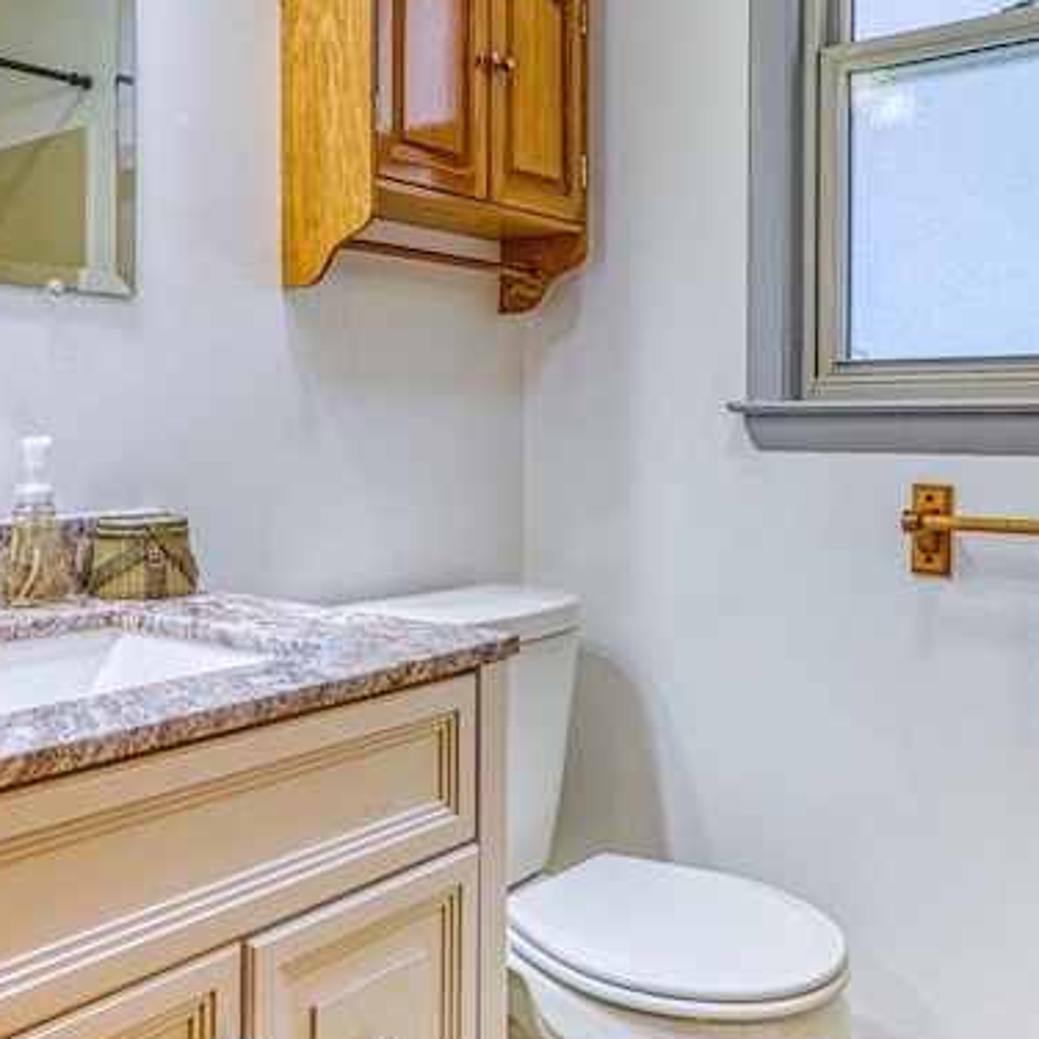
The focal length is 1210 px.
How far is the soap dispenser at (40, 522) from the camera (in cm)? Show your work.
Edge pixels: (37, 436), (36, 607)
Physical size: about 19.2 cm
Apparent size = sqrt((37 - 36)^2 + (607 - 436)^2) = 171 px
Depth = focal length * physical size / apparent size = 1210 * 19.2 / 171 = 135.9 cm
